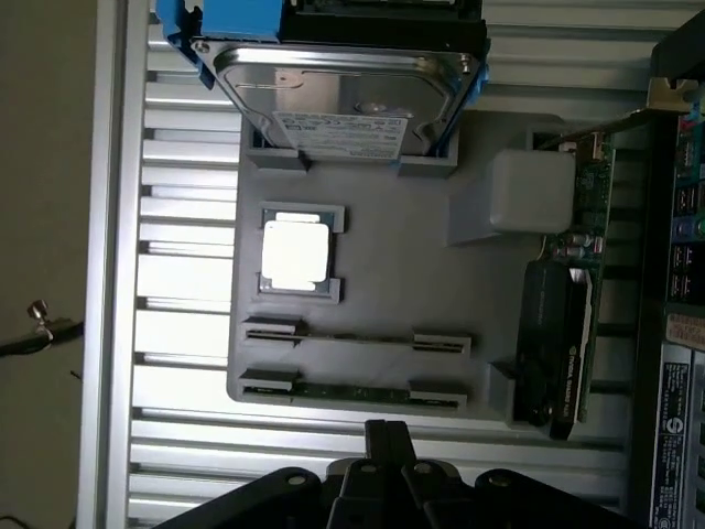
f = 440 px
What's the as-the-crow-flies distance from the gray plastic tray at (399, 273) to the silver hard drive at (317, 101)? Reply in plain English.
The silver hard drive at (317, 101) lies at a distance from the gray plastic tray at (399, 273) of about 14.1cm.
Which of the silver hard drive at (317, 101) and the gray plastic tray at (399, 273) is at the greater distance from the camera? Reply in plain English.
Looking at the silver hard drive at (317, 101) and the gray plastic tray at (399, 273), the one further back is the gray plastic tray.
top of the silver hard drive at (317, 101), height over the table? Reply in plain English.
The top of the silver hard drive at (317, 101) is 15.4cm above the table.
